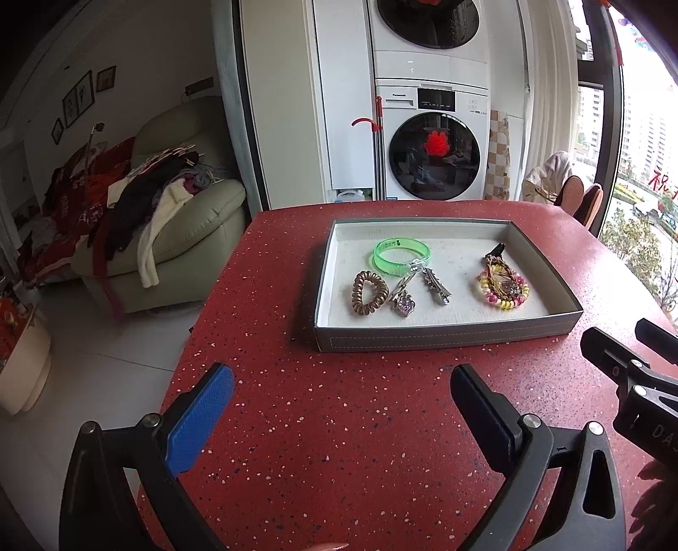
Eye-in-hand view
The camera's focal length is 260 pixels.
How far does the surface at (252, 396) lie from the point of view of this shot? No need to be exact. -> 21 cm
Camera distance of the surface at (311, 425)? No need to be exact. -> 19 cm
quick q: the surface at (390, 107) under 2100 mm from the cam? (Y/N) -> Y
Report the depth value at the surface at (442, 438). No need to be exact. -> 16 cm
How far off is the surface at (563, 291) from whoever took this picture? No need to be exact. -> 23 cm
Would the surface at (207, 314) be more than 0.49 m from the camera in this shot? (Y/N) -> N
